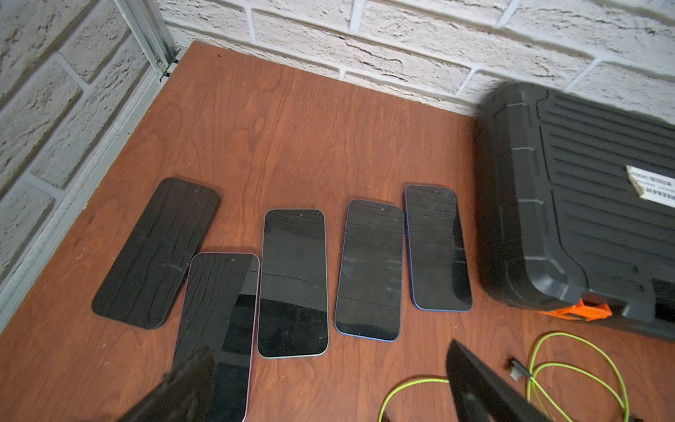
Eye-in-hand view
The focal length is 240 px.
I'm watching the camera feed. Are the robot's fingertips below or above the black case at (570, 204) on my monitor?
In the camera image, the robot's fingertips are below the black case at (570, 204).

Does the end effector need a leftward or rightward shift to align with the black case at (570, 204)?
Easy: right.

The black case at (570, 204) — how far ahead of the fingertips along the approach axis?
Close to 17.1 cm.

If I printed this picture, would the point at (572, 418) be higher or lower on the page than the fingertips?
In the picture, the point at (572, 418) appears lower than the fingertips.

